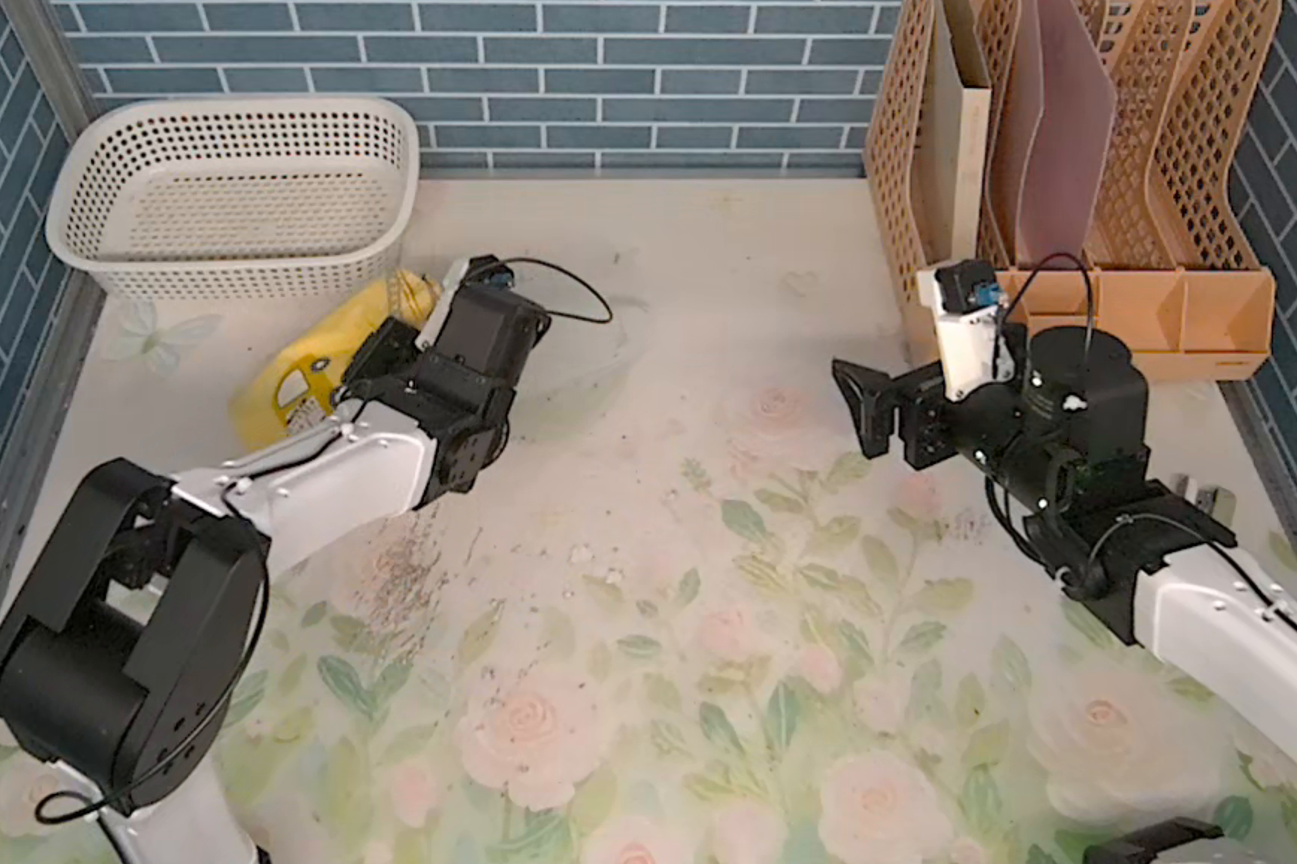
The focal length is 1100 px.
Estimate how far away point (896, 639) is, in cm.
90.0
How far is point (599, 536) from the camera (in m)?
0.96
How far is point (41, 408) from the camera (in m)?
1.09
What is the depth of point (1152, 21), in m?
1.08
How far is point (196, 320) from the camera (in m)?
1.10
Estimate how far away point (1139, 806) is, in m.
0.83
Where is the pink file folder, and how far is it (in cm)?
(1055, 99), 93.7 cm
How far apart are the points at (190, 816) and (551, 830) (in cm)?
32.3
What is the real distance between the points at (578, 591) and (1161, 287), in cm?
62.1
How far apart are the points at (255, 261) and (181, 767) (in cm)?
61.9
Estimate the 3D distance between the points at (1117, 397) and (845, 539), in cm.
37.8
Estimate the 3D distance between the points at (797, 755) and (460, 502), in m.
0.35
